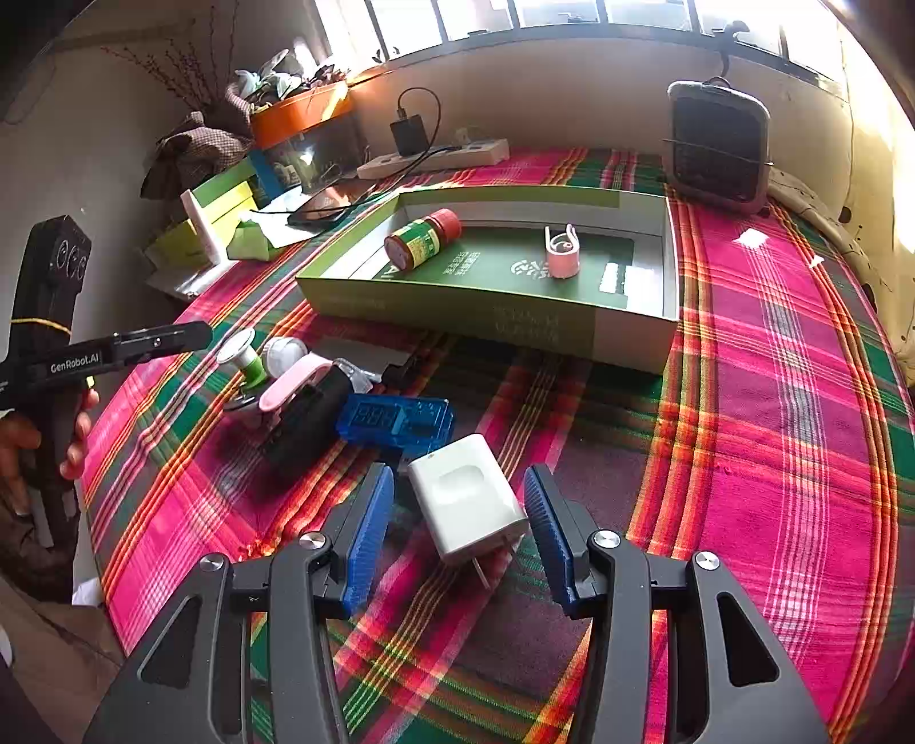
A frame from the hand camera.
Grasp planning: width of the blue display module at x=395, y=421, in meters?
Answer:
0.025
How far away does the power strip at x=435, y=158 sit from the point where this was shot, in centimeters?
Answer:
45.1
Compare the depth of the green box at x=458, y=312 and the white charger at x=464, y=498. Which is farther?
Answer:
green box
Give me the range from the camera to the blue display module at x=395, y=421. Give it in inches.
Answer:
6.1
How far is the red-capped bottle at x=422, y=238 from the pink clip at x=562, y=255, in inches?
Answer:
4.0
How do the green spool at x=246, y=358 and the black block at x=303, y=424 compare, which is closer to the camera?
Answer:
black block
